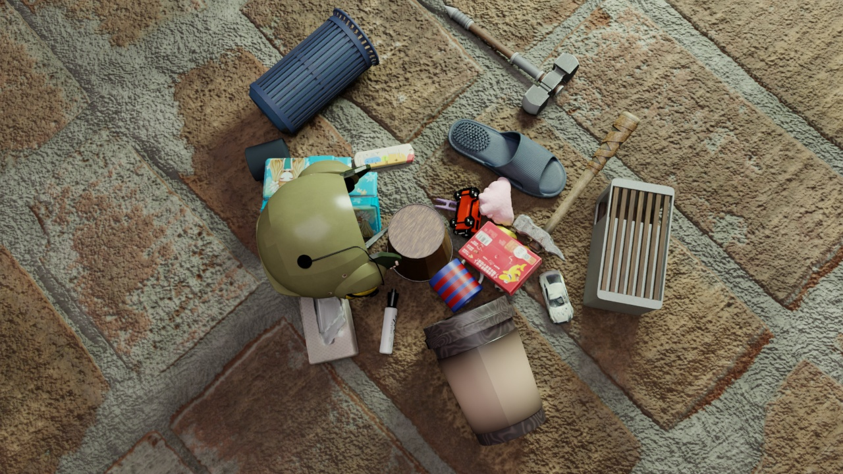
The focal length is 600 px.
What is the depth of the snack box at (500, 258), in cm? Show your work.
Edge pixels: (472, 236), (527, 279)
True size ~ 13.1 cm
Size in pixels = sqrt((527 - 472)**2 + (279 - 236)**2) = 70 px
Depth = focal length * true size / size in pixels = 600 * 13.1 / 70 = 112.3 cm
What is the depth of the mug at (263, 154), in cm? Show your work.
Edge pixels: (247, 166), (289, 151)
True size ~ 9.0 cm
Size in pixels = sqrt((289 - 247)**2 + (166 - 151)**2) = 45 px
Depth = focal length * true size / size in pixels = 600 * 9.0 / 45 = 120.0 cm
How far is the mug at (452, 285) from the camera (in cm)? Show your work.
Edge pixels: (442, 268), (469, 301)
True size ~ 8.5 cm
Size in pixels = sqrt((469 - 442)**2 + (301 - 268)**2) = 43 px
Depth = focal length * true size / size in pixels = 600 * 8.5 / 43 = 118.6 cm
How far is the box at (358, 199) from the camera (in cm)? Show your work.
Edge pixels: (264, 173), (379, 203)
True size ~ 23.3 cm
Size in pixels = sqrt((379 - 264)**2 + (203 - 173)**2) = 119 px
Depth = focal length * true size / size in pixels = 600 * 23.3 / 119 = 117.5 cm
